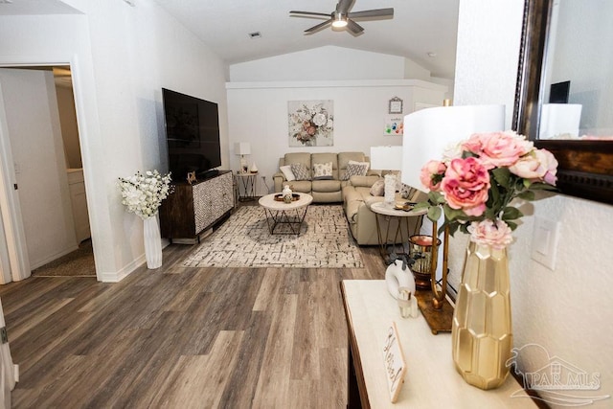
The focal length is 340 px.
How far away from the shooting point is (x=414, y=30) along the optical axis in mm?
5438

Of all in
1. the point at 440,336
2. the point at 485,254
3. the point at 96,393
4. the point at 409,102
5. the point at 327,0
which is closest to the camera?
the point at 485,254

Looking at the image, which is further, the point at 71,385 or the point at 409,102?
the point at 409,102

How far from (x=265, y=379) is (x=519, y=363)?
1421 mm

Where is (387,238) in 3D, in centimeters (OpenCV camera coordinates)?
(95, 40, 397)

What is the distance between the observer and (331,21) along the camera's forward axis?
373cm

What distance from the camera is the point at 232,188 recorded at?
5.81 meters

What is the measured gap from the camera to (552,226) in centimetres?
77

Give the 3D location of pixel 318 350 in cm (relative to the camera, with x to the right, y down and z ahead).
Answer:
(8, 93, 217)

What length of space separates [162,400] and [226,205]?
3817 millimetres

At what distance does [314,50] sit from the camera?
287 inches

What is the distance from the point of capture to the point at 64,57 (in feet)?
9.64

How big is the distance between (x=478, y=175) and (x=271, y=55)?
23.9 feet

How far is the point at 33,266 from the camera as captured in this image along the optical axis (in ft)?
11.6

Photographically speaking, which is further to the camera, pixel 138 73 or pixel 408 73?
pixel 408 73

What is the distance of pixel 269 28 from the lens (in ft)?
17.5

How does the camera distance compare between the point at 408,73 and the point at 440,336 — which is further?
the point at 408,73

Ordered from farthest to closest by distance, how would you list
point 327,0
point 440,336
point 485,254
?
point 327,0, point 440,336, point 485,254

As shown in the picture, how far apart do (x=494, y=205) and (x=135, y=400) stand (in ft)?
6.50

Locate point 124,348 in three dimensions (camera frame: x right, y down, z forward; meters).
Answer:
(-1.20, 0.95, 2.23)

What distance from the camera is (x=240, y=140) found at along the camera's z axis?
7539mm

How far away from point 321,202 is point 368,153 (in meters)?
1.88

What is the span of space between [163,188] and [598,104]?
11.7 feet
